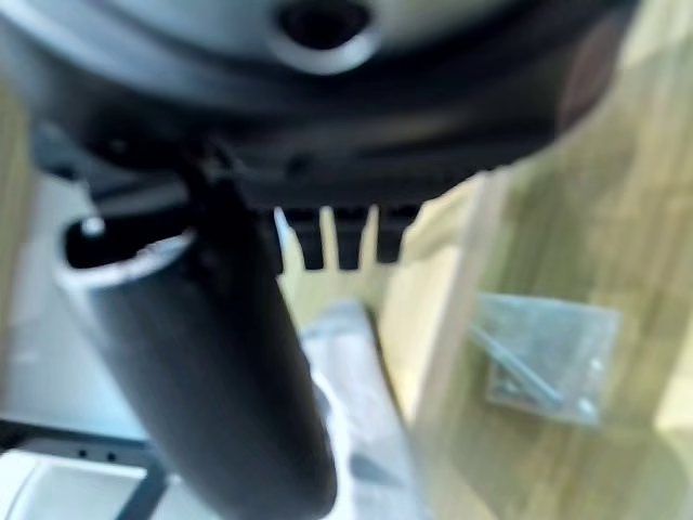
Query: Check which of the surface at x=226, y=34 and the surface at x=670, y=181 is farther from the camera.
Result: The surface at x=670, y=181
Query: Tell me whether the surface at x=118, y=142 is closer to the camera than the surface at x=625, y=183.
Result: Yes
Query: depth from camera for the surface at x=62, y=247
Result: 48 mm
Query: Please report the distance between the lens and the surface at x=631, y=107.
Result: 243 mm
Query: Estimate depth: the surface at x=112, y=329.
Result: 47 mm
Query: From the surface at x=62, y=247, how far is the surface at x=631, y=107?
Result: 343 mm
